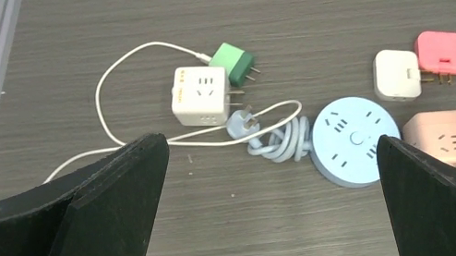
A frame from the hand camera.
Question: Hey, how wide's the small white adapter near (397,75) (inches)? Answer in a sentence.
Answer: Measured across, the small white adapter near (397,75) comes to 2.3 inches.

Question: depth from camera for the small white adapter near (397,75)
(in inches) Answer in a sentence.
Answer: Relative to the camera, the small white adapter near (397,75) sits at a depth of 17.8 inches.

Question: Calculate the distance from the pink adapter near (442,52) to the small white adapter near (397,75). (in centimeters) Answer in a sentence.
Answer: The Euclidean distance from the pink adapter near (442,52) to the small white adapter near (397,75) measures 7.1 centimeters.

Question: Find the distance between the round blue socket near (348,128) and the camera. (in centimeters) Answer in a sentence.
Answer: The round blue socket near (348,128) has a depth from the camera of 40.9 centimeters.

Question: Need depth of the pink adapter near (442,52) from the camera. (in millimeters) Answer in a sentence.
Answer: The camera sees the pink adapter near (442,52) at a depth of 463 millimeters.

